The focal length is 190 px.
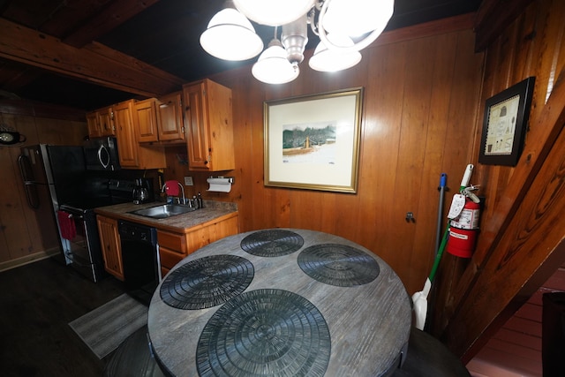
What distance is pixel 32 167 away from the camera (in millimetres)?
2508

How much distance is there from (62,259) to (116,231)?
1454 millimetres

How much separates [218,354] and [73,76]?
2.27m

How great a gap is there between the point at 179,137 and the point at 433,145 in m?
2.21

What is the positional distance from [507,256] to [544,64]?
0.80 metres

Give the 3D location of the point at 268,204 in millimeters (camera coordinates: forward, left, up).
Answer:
(1933, 139, -161)

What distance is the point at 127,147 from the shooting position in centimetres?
232

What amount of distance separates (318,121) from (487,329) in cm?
157

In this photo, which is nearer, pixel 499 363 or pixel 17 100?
pixel 499 363

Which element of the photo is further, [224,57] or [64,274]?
[64,274]

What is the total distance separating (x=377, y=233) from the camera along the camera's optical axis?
1.53 meters

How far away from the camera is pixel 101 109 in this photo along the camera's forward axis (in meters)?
2.41

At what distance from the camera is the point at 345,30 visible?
0.57 meters

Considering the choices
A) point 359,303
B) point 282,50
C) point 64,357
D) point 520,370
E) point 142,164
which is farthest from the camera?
point 142,164

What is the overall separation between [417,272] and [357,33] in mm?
1604

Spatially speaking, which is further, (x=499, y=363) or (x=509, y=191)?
(x=499, y=363)

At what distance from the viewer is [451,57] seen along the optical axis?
1.22m

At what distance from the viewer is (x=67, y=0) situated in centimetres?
106

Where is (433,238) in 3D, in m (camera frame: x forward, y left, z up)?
(1.37, -1.08, -0.36)

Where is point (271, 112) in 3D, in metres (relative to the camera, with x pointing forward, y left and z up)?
(1.79, 0.10, 0.71)

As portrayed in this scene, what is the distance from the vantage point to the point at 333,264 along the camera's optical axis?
3.34 ft

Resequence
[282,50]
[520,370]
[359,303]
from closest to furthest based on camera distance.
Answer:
1. [359,303]
2. [282,50]
3. [520,370]

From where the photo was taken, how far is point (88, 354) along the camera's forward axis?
4.74 feet
